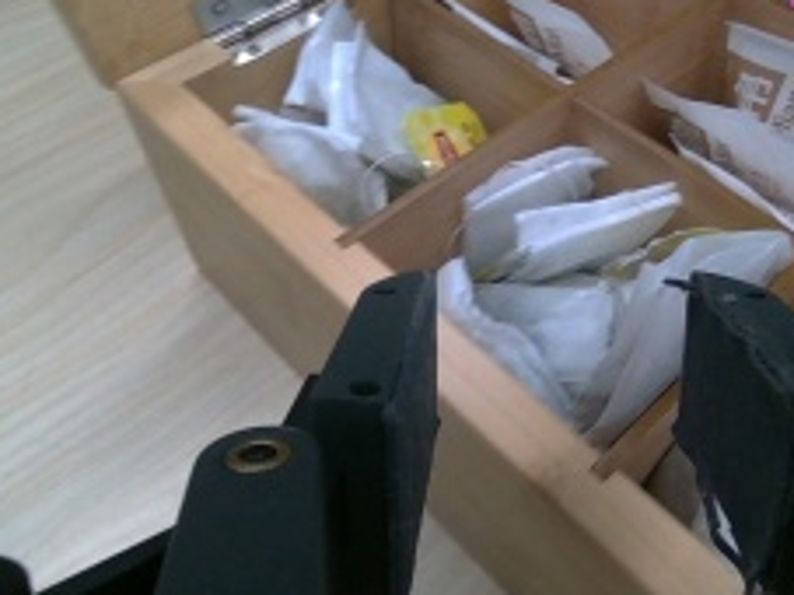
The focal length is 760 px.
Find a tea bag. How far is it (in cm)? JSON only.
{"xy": [313, 152], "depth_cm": 17.5}
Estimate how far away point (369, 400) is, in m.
0.07
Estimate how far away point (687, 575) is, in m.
0.12
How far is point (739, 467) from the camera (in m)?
0.09
